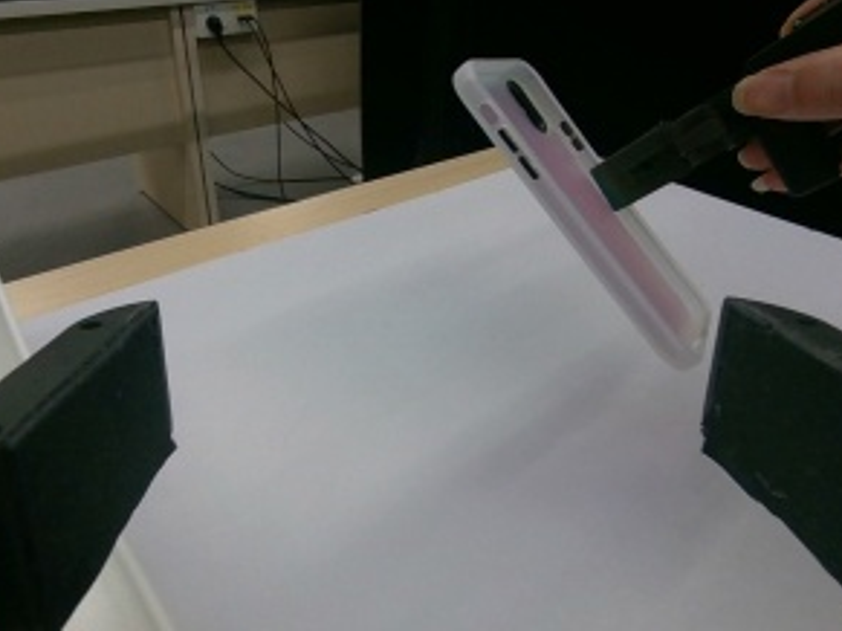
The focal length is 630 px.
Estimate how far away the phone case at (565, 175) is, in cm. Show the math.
Actual size ~ 14.4 cm
Opposite edges: (478, 59), (700, 355)
Size in pixels = sqrt((700 - 478)**2 + (355 - 59)**2) = 370 px
Depth = focal length * actual size / size in pixels = 630 * 14.4 / 370 = 24.5 cm
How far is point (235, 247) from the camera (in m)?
0.538
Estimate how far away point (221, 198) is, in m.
2.191
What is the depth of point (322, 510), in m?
0.285
